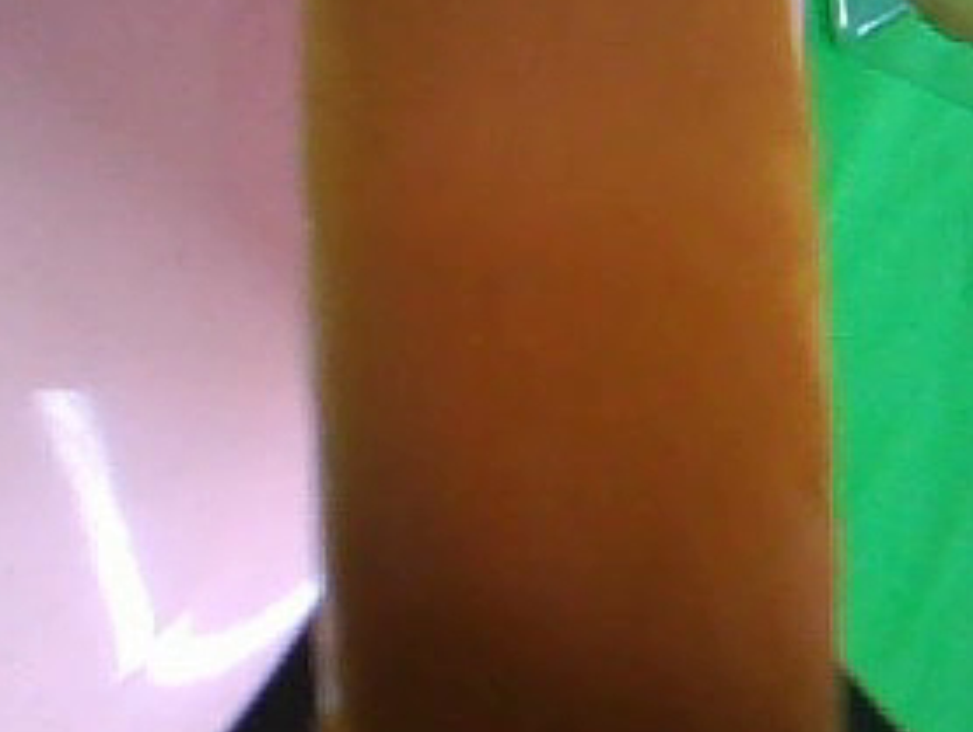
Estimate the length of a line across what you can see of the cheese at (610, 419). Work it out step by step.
Actual size ≈ 1.9 cm
Endpoints: (321, 429), (825, 413)
Apparent size = √((825 - 321)² + (429 - 413)²) = 504 px
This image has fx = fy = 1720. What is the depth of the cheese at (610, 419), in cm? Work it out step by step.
Distance = focal length × actual size / apparent size = 1720 × 1.9 / 504 = 6.5 cm
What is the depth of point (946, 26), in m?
0.23
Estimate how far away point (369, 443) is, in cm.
6.3
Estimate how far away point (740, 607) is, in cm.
6.5
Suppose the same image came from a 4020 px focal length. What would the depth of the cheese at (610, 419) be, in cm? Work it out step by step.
Distance = focal length × actual size / apparent size = 4020 × 1.9 / 504 = 15.2 cm
